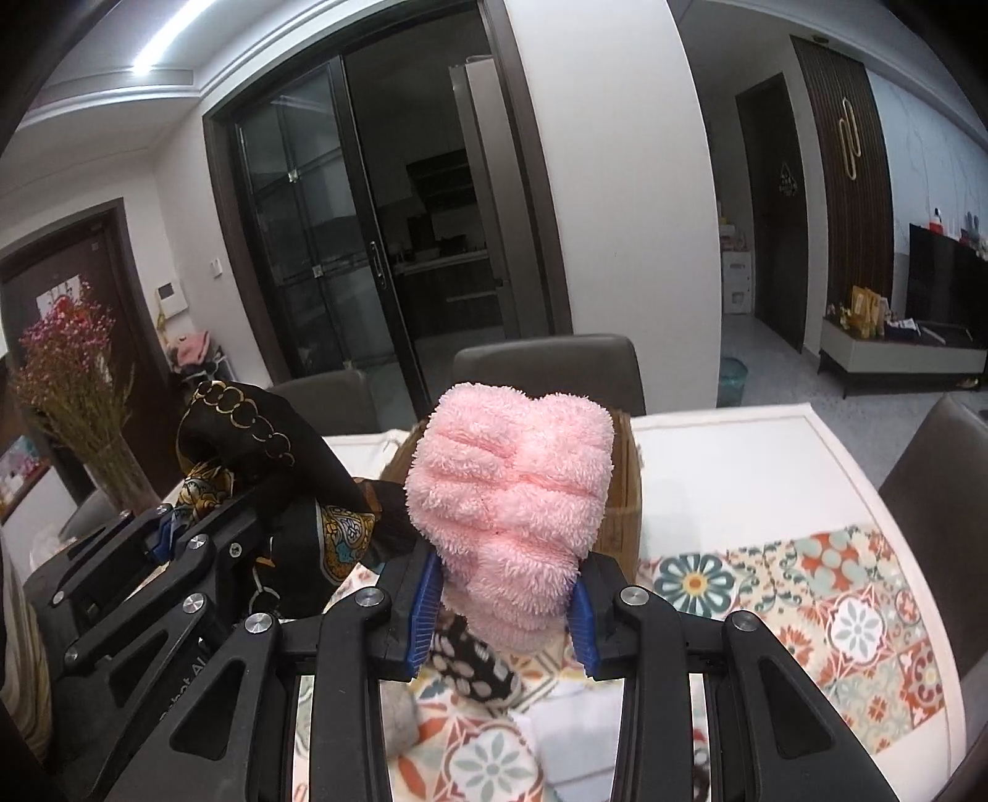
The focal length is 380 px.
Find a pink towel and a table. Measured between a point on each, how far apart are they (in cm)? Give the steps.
Pink towel: pixel (513, 494), depth ~ 9.1 cm
Table: pixel (741, 457), depth ~ 47.8 cm
Gap in the image plane ~ 35.4 cm
Depth gap = 47.8 - 9.1 = 38.7 cm
Distance = sqrt(gap in the image plane**2 + depth gap**2) = sqrt(35.4**2 + 38.7**2) = 52.4 cm
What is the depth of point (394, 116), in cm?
257.6
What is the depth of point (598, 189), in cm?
109.1
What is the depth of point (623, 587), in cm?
8.0
